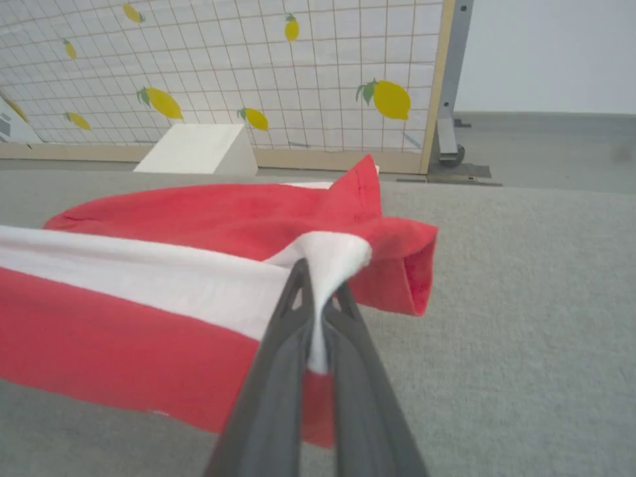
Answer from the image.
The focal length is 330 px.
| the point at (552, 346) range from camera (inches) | 8 |
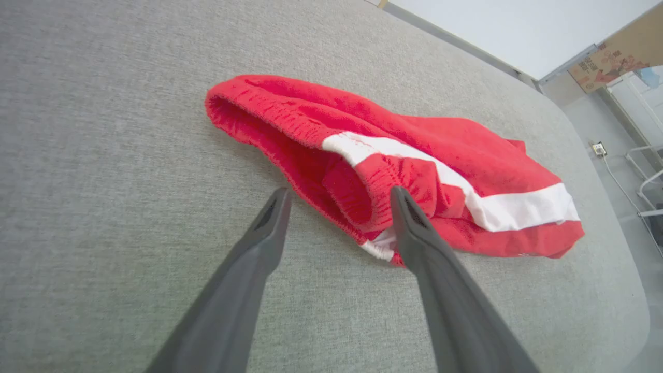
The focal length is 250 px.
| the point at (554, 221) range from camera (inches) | 8 |
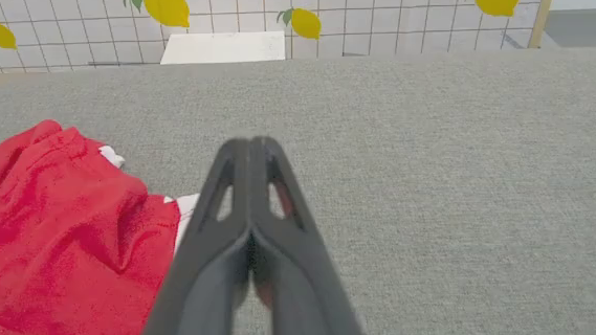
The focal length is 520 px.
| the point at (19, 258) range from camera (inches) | 10 |
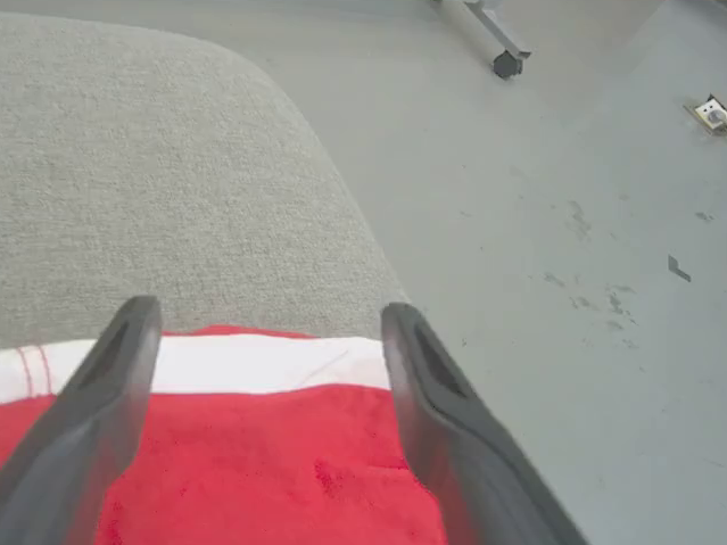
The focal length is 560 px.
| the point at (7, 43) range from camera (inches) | 10 |
